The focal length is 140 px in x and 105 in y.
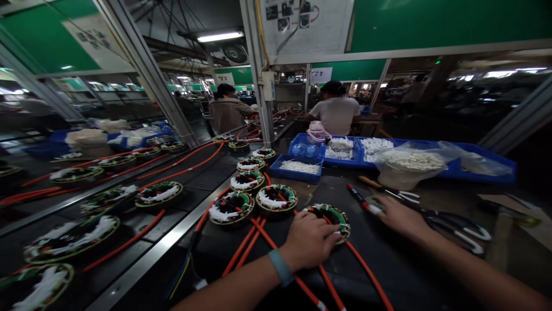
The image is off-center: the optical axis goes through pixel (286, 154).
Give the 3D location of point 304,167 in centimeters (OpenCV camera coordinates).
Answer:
(7.9, 7.5, 58.9)

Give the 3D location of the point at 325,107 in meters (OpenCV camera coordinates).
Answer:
(0.363, -0.587, 1.273)

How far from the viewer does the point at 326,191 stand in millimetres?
482

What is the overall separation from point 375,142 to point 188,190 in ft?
2.732

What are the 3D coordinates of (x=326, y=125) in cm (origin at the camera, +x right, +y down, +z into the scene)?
(40.3, -39.1, 135.5)

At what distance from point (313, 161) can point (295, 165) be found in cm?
8.1

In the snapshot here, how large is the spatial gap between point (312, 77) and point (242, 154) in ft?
5.643

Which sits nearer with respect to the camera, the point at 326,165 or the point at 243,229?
the point at 243,229

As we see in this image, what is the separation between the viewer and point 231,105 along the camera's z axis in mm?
1556

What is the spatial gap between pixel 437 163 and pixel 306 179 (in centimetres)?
39.5

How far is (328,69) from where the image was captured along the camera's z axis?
1.778 m

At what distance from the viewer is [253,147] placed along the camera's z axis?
0.891m

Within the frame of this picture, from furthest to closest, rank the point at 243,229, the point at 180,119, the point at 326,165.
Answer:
the point at 180,119 → the point at 326,165 → the point at 243,229

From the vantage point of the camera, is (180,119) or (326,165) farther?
(180,119)

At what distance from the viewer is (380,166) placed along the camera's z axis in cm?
50.2

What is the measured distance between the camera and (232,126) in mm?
1691

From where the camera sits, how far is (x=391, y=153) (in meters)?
0.436

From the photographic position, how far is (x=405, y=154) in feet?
1.387

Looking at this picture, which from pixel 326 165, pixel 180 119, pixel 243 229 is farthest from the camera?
pixel 180 119

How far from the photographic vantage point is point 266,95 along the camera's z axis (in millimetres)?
566

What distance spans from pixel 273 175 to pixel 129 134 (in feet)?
3.192

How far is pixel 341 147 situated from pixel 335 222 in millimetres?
483
